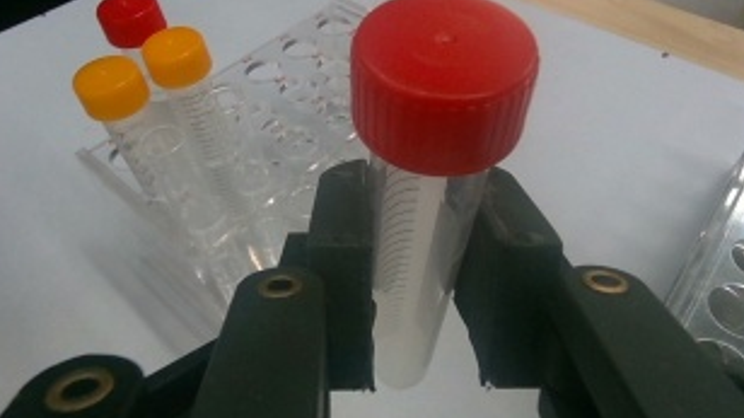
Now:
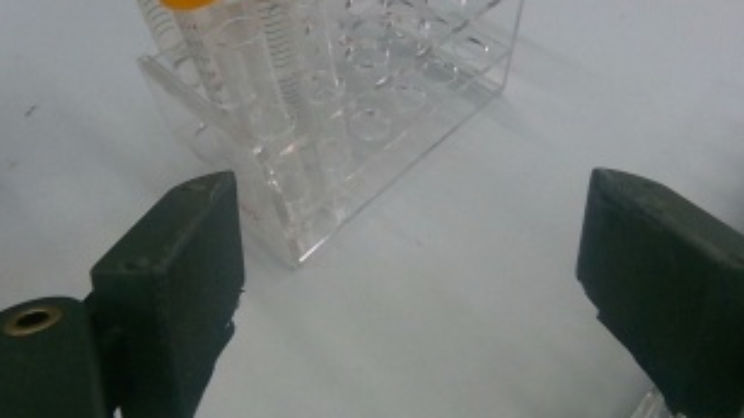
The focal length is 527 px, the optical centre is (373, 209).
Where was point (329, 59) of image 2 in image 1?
[262, 146]
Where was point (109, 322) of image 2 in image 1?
on the gripper
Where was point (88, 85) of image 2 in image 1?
[38, 160]
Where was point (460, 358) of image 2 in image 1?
out of view
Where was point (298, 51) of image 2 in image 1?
[228, 144]
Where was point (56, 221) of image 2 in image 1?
[1, 303]
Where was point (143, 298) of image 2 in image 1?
on the gripper
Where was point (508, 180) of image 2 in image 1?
hidden
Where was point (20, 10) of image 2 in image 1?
out of view
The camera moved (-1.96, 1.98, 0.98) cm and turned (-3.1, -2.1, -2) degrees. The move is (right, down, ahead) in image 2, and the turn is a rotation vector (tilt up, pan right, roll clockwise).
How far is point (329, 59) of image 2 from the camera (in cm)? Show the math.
In image 1: (262, 146)
Lens distortion: small
Without the rotation = (262, 146) rotated by (3.1, 2.1, 2) degrees = (284, 114)
Parallax in y = 114 − 59 = 55 px
Pixels from centre = 114 − 209 = -95 px
Depth = (focal length × move down − pixels from centre × move ahead) / parallax = (527 × 1.98 − (-95) × 0.98) / 55 = (1043.46 − (-93.1)) / 55 = 1136.56 / 55 = 20.7 cm
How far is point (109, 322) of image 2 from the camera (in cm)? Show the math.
In image 1: it moves with the camera, so can't triangulate
Depth ≈ 7.0 cm
